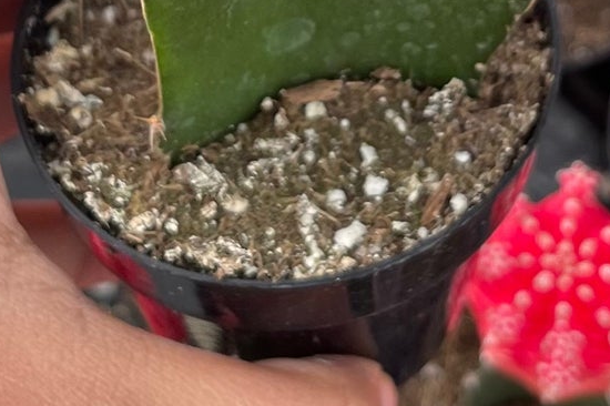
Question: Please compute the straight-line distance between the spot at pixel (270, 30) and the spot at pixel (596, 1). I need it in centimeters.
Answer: roughly 14.2 cm

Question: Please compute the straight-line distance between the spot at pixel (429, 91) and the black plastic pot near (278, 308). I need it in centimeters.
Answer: roughly 3.3 cm

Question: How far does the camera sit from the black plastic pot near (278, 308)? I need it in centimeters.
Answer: roughly 26.7 cm

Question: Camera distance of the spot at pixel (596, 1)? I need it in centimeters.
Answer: roughly 39.2 cm

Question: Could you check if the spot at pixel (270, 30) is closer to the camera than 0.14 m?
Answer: no

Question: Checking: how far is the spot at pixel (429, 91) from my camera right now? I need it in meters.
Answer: roughly 0.277 m

